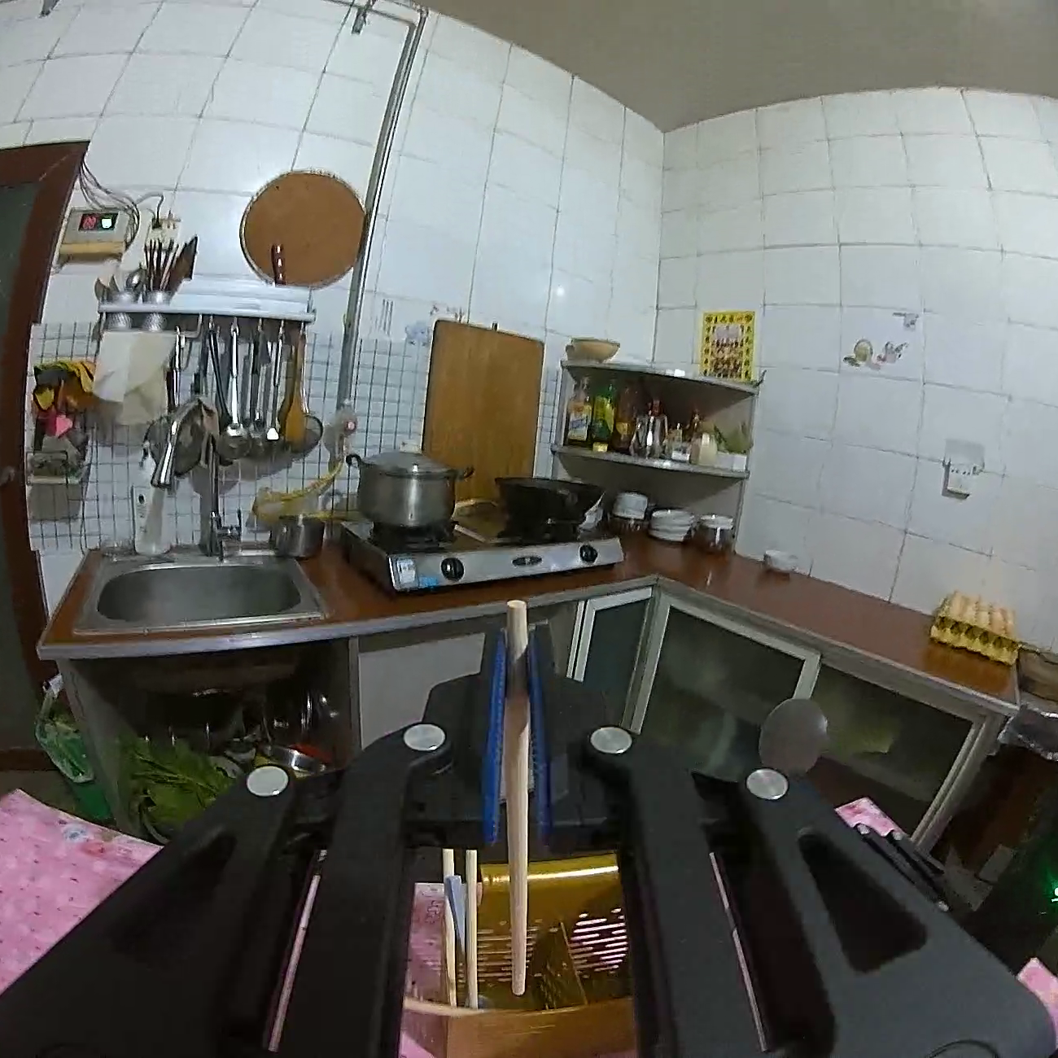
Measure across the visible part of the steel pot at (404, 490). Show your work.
Real size: about 17.7 cm
Edges: (401, 528), (411, 453)
Size in pixels = sqrt((411 - 401)^2 + (528 - 453)^2) = 76 px
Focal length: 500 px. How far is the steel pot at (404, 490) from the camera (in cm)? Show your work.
Distance from the camera = focal length * real size / size in pixels = 500 * 17.7 / 76 = 116.4 cm
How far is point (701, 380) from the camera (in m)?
1.635
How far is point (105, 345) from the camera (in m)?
0.803
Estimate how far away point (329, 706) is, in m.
1.090
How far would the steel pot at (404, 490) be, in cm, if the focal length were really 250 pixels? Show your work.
Distance from the camera = focal length * real size / size in pixels = 250 * 17.7 / 76 = 58.2 cm
